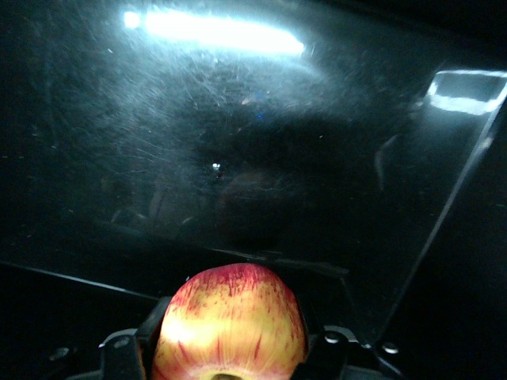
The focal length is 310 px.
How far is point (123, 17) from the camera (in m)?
0.17
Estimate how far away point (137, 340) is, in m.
0.11
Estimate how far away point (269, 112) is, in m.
0.18
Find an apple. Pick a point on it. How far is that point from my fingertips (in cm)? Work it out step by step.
Where the fingertips would meet: pixel (236, 309), depth ≈ 16.4 cm
Apple: pixel (230, 317), depth ≈ 12.1 cm
Ahead = object depth − fingertip depth = 12.1 − 16.4 = -4.3 cm
Right of the fingertips ≈ 0.0 cm
Down from the fingertips ≈ -1.3 cm
Total distance = √(ahead² + right² + down²) = √((-4.3)² + 0.0² + (-1.3)²) = 4.5 cm
